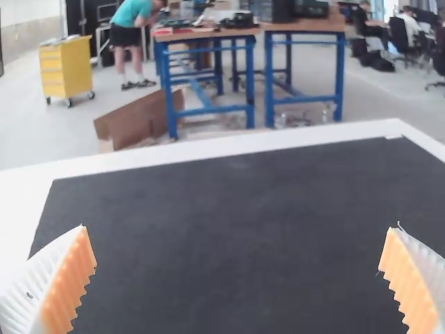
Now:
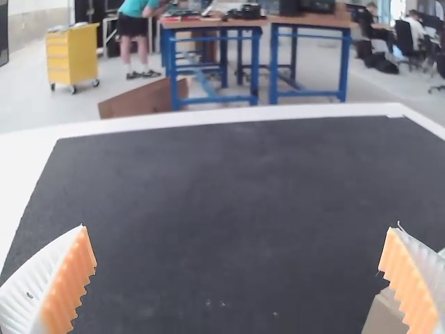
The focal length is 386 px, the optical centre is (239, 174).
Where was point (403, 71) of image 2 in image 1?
[399, 68]
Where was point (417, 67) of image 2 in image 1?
[413, 64]
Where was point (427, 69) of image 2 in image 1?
[423, 65]
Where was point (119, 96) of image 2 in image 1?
[115, 112]
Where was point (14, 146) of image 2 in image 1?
[12, 187]
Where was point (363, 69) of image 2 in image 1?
[359, 68]
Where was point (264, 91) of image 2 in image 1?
[260, 97]
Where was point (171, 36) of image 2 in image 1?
[164, 49]
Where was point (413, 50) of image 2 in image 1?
[408, 46]
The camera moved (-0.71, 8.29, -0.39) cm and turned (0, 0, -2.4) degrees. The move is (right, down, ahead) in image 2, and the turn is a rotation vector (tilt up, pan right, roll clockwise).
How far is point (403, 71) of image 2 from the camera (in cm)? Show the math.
In image 1: (399, 68)
Lens distortion: too large to triangulate
Depth by eye ≈ 653.2 cm
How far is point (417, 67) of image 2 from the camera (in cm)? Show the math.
In image 1: (413, 64)
Lens distortion: too large to triangulate
Depth by eye ≈ 638.4 cm
